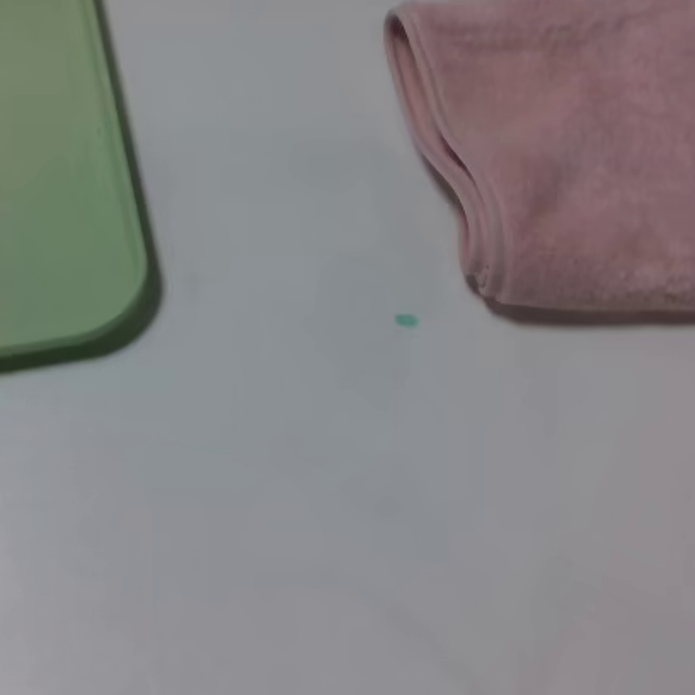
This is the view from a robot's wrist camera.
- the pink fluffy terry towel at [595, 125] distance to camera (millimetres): 442
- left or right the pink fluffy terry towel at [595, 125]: right
